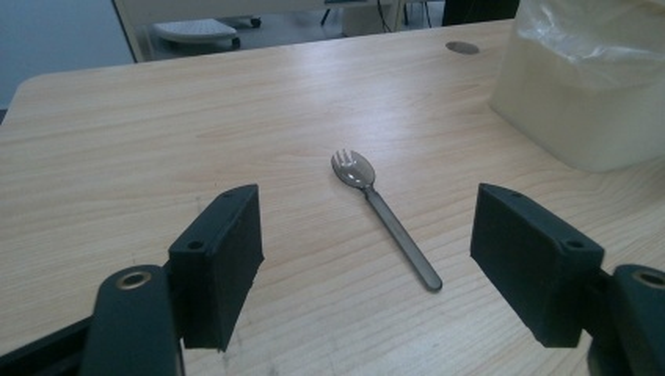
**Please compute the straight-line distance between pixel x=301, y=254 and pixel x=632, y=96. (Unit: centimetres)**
26.4 cm

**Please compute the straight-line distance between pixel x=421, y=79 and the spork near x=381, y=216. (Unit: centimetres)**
24.5 cm

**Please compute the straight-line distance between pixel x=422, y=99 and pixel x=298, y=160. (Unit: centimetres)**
17.4 cm

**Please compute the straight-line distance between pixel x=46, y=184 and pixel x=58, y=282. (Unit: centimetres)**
9.8 cm

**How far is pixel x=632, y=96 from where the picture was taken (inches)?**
9.7 in

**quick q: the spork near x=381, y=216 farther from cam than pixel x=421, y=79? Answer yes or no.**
no

